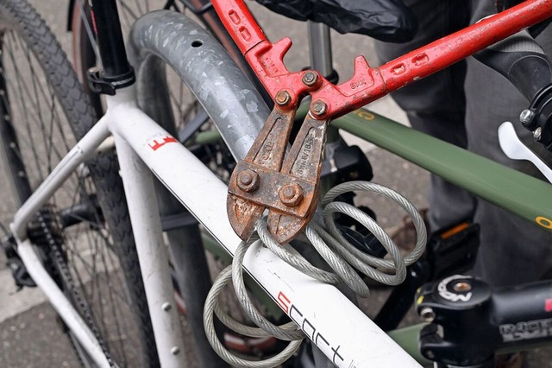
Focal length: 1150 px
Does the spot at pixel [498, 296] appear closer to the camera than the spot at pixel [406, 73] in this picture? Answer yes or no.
no
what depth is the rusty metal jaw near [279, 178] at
about 1.21 metres
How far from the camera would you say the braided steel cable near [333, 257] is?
about 1.16 metres
